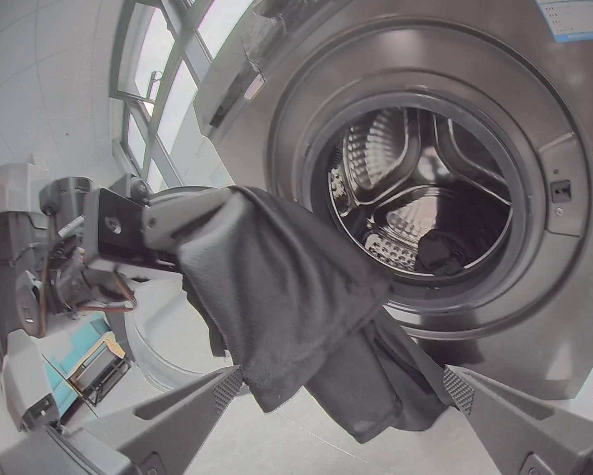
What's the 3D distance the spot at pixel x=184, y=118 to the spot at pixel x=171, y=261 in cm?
224.1 centimetres
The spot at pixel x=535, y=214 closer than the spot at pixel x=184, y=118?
yes
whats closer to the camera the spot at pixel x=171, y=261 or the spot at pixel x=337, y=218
the spot at pixel x=171, y=261
